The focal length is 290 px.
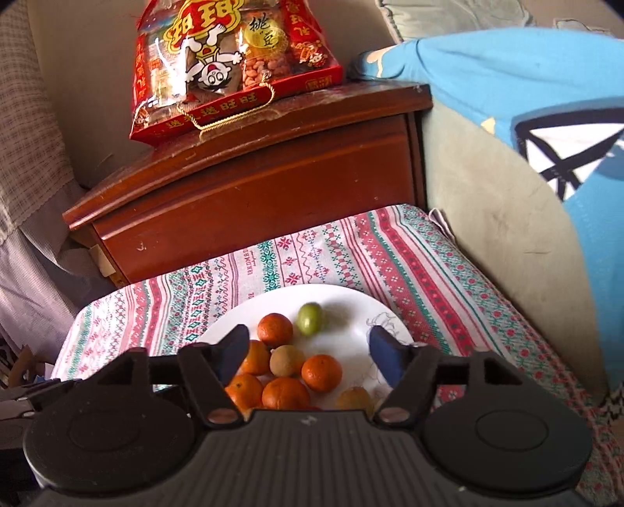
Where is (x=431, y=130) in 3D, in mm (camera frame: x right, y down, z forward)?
(146, -156, 296)

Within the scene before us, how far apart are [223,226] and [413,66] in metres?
0.306

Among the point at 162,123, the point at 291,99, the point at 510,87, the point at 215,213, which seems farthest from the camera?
the point at 162,123

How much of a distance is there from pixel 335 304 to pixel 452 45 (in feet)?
0.892

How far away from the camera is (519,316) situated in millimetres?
194

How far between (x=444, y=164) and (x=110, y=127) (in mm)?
775

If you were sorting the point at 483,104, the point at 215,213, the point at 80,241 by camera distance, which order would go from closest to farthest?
1. the point at 483,104
2. the point at 215,213
3. the point at 80,241

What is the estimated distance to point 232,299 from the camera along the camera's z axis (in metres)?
0.323

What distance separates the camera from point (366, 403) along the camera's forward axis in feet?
0.564

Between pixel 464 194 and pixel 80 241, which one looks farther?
pixel 80 241

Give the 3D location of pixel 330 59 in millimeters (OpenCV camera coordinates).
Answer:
(37, -329, 385)

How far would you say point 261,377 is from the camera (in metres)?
0.219

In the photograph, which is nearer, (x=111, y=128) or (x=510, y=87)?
(x=510, y=87)

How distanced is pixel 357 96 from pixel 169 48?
36.7cm

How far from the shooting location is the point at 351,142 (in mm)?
307

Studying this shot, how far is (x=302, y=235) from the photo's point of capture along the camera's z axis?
14.09 inches

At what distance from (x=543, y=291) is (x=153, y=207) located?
415 millimetres

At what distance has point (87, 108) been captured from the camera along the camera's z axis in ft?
1.700

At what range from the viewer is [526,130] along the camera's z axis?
0.144 meters

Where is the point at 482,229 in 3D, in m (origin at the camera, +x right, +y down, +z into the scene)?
(0.176, -0.034, 0.254)

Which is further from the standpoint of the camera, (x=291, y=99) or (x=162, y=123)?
(x=162, y=123)

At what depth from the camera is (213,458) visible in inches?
1.69

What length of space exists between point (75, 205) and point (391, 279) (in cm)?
41.0
